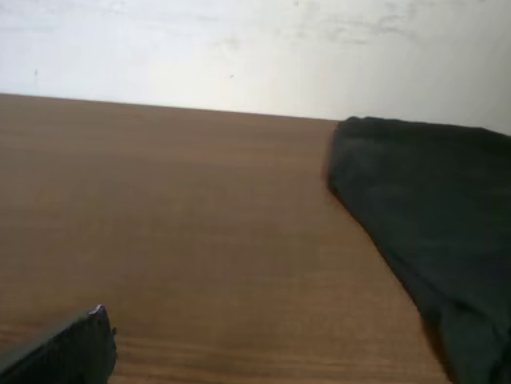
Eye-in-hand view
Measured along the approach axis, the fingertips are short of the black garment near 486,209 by 12.2 inches.
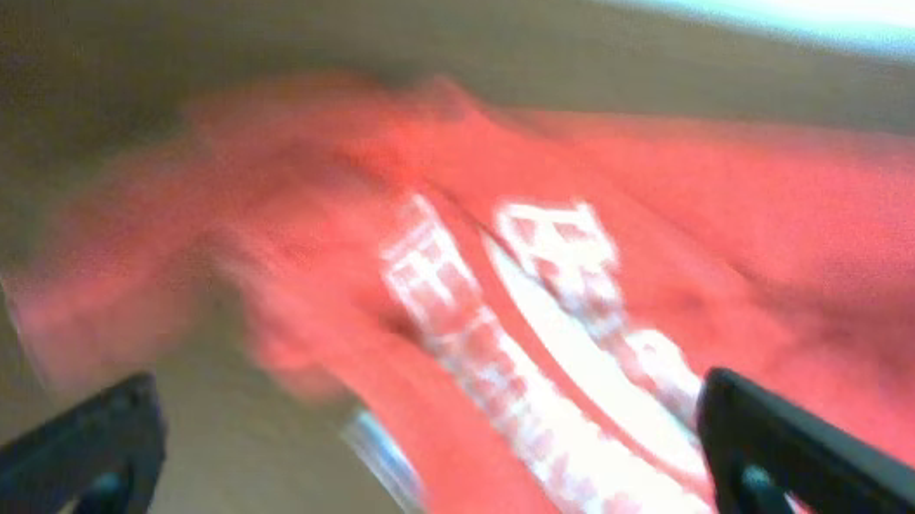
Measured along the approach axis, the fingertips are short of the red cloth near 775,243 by 8.0 inches.
